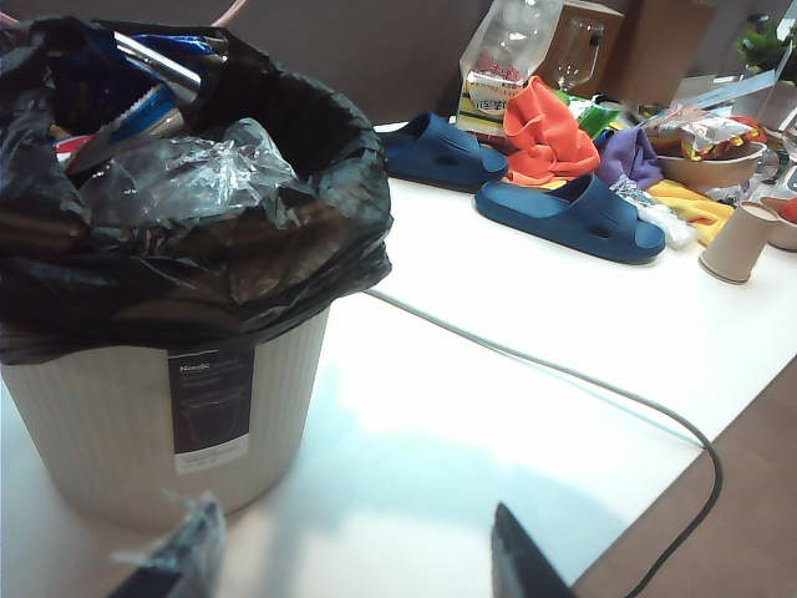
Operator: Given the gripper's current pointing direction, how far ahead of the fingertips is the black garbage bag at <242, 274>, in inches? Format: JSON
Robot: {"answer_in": 5.4}
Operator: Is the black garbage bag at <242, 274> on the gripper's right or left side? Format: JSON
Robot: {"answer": "left"}
